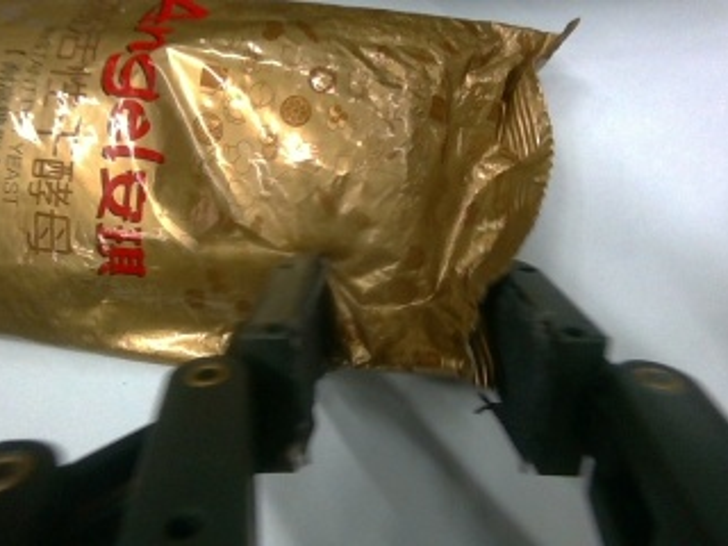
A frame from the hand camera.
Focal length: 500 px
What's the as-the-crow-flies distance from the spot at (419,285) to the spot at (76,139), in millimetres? 65
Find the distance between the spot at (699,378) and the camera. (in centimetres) 11
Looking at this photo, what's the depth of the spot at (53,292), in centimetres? 9
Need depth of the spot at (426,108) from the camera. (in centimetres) 9
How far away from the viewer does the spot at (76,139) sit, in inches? 3
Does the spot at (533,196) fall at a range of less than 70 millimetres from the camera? nope
